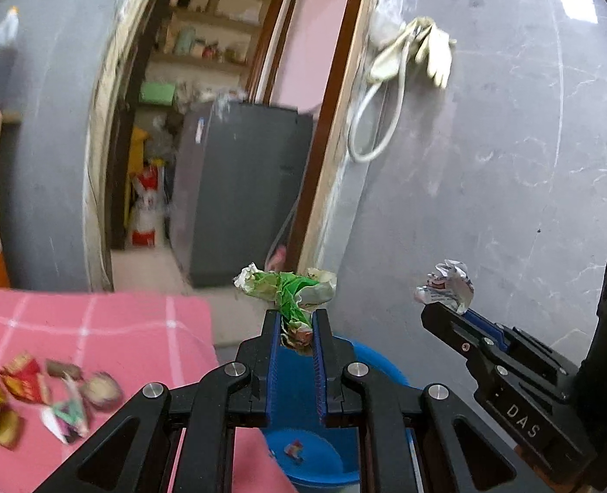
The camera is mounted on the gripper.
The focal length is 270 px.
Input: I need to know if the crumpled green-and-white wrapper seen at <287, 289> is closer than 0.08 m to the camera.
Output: no
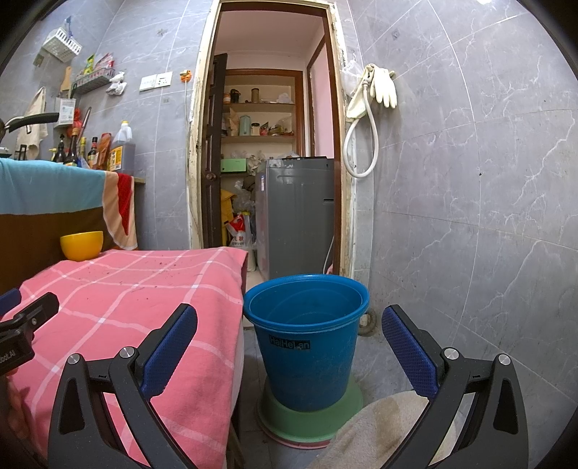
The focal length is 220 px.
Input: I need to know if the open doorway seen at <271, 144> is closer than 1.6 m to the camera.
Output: no
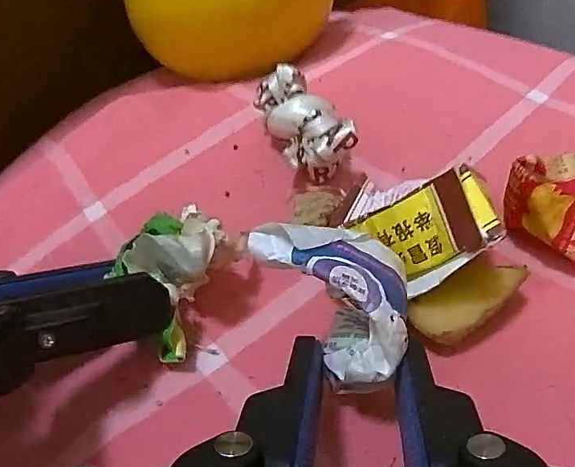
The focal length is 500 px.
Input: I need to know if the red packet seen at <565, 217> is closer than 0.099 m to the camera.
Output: no
